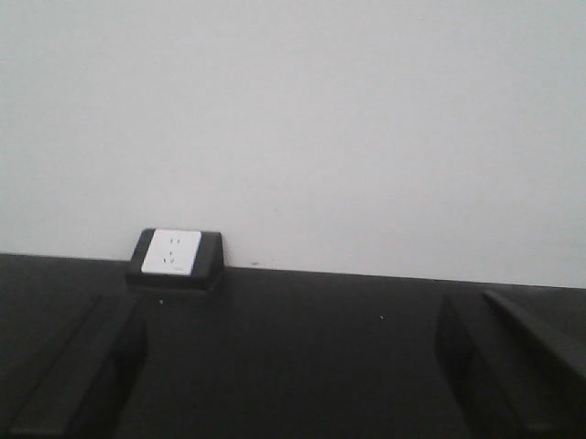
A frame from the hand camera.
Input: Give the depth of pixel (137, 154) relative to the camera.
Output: 781 millimetres
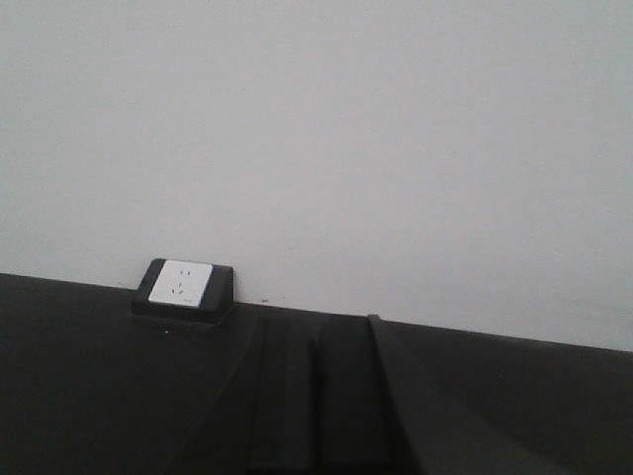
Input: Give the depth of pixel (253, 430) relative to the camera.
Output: 78 millimetres
